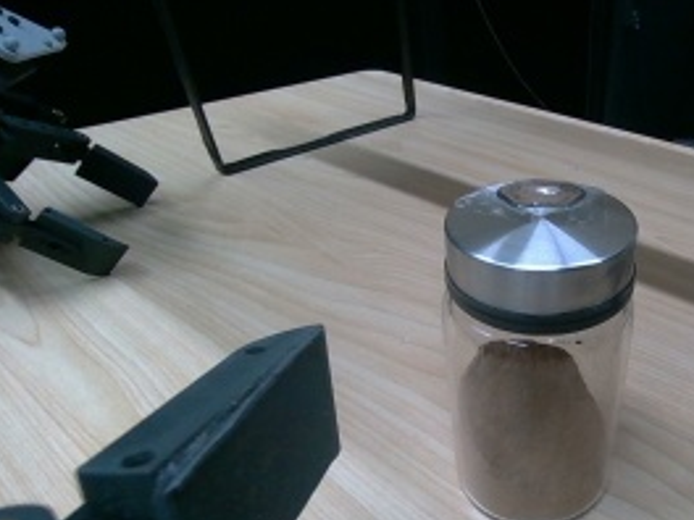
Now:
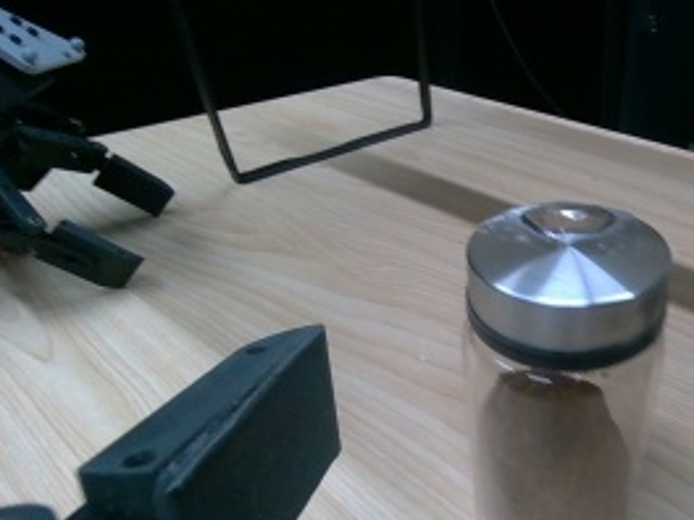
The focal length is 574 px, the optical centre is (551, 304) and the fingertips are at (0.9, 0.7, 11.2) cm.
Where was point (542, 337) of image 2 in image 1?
[517, 301]
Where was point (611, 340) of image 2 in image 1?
[581, 303]
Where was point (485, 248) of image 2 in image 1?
[461, 221]
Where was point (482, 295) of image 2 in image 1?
[460, 264]
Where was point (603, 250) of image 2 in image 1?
[573, 222]
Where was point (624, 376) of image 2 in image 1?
[595, 344]
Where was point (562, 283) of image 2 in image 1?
[535, 251]
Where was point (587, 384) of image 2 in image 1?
[560, 350]
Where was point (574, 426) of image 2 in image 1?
[549, 391]
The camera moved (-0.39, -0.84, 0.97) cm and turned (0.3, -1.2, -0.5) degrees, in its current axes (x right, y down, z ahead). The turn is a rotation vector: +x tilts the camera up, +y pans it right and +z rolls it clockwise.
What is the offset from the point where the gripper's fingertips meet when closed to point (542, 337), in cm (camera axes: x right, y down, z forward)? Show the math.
Match in image 1: (517, 301)
Lens distortion: small
With the camera's turn undone = (517, 301) rotated by (-0.3, 1.2, 0.5) degrees = (529, 304)
Shift in y = 304 - 337 = -33 px
Pixels from centre = 304 - 304 = 0 px
Depth = (focal length * move down - pixels from centre * move ahead) / shift = (574 * (-0.84) - 0 * 0.97) / (-33) = (-482.16 - 0) / (-33) = -482.16 / (-33) = 14.6 cm
Right of the camera = (x - centre x) * depth / focal length = (542 - 551) * 14.6 / 574 = -0.2 cm
Down from the camera = (y - centre y) * depth / focal length = (337 - 304) * 14.6 / 574 = 0.8 cm
From the fingertips = (right, down, depth) - fingertips = (-0.2, 0.8, 14.6) - (0.9, 0.7, 11.2) = (-1.1, 0.1, 3.4) cm
Would closing now pinch that exact spot? no
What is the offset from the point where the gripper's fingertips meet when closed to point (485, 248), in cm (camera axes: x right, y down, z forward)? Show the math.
Match in image 1: (461, 221)
Lens distortion: small
With the camera's turn undone = (461, 221) rotated by (-0.3, 1.2, 0.5) degrees = (474, 224)
Shift in y = 224 - 248 = -24 px
Pixels from centre = 224 - 304 = -80 px
Depth = (focal length * move down - pixels from centre * move ahead) / shift = (574 * (-0.84) - (-80) * 0.97) / (-24) = (-482.16 - (-77.6)) / (-24) = -404.56 / (-24) = 16.9 cm
Right of the camera = (x - centre x) * depth / focal length = (485 - 551) * 16.9 / 574 = -1.9 cm
Down from the camera = (y - centre y) * depth / focal length = (248 - 304) * 16.9 / 574 = -1.6 cm
From the fingertips = (right, down, depth) - fingertips = (-1.9, -1.6, 16.9) - (0.9, 0.7, 11.2) = (-2.8, -2.3, 5.7) cm
Would closing now pinch that exact spot? no
